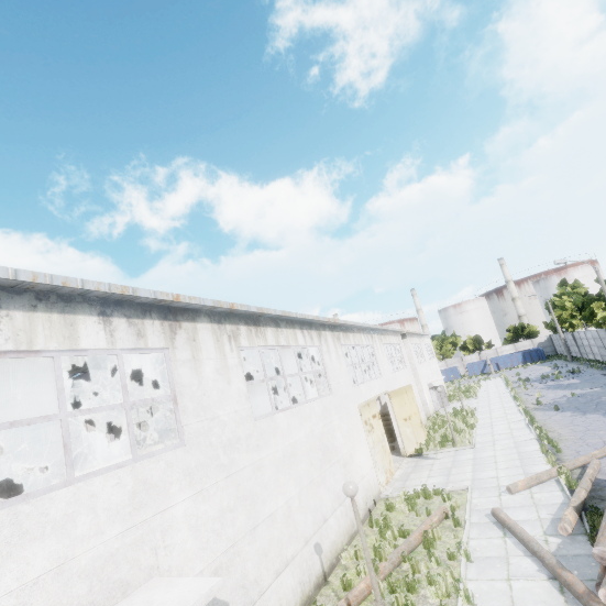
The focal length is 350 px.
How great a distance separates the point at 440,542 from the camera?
10.2 metres

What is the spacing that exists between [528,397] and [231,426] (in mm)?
29792

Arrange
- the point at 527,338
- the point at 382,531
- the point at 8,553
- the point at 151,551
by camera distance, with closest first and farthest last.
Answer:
1. the point at 8,553
2. the point at 151,551
3. the point at 382,531
4. the point at 527,338

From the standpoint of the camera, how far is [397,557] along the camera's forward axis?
9.56 meters

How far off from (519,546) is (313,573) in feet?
18.3

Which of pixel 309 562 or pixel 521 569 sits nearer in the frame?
pixel 521 569

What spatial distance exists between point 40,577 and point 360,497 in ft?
36.9

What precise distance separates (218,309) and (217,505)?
4.61 metres

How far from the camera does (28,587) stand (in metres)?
4.35

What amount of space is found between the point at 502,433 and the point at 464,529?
1186 cm

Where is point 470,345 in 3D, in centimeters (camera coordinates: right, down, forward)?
(3226, 858, 6707)

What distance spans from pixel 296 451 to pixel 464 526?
593cm

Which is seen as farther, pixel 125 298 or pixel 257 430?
pixel 257 430

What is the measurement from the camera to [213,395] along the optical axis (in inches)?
329

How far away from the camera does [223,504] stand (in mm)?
7485

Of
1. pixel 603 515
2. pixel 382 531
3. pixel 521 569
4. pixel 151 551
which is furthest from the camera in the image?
pixel 382 531

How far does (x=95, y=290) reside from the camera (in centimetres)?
620

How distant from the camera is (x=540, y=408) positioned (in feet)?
79.0

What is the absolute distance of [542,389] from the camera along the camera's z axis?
102 ft

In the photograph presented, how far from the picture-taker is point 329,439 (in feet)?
41.6

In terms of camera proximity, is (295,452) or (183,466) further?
(295,452)

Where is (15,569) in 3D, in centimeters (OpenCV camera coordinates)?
(-361, 337, 432)

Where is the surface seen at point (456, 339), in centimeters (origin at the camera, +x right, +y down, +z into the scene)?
(3207, 789, 7249)
